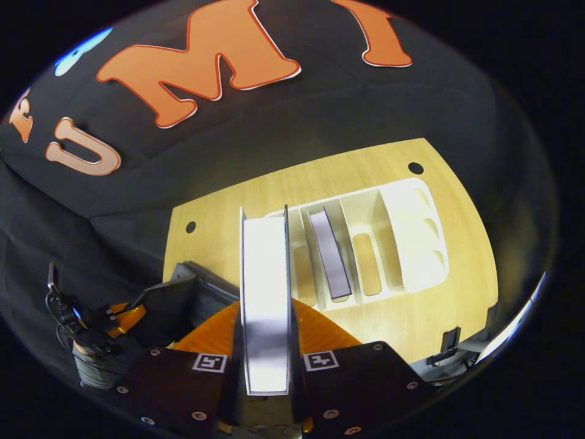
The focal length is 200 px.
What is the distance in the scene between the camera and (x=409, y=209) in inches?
13.40

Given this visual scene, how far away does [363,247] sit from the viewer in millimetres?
486

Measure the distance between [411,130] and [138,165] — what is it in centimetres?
93.6

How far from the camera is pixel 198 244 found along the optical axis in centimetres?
66.1

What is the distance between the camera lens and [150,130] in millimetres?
351

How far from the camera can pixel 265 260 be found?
128 millimetres

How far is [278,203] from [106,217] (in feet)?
2.852

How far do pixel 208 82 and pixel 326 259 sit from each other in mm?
446

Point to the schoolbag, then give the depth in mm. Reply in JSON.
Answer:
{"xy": [192, 292], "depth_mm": 492}

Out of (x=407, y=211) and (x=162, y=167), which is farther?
(x=162, y=167)

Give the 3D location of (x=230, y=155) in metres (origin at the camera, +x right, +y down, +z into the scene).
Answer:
(-0.187, -0.229, 0.555)

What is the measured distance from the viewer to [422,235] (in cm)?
31.8

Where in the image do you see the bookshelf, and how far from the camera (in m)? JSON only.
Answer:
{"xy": [405, 231], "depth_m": 0.331}

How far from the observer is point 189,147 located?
468mm

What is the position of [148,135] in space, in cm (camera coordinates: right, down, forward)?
(-36.7, -26.1, 36.6)

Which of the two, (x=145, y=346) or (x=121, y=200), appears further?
(x=121, y=200)

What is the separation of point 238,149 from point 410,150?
0.602 m

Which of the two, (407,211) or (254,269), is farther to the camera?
(407,211)

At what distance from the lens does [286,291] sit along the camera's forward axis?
0.399 ft
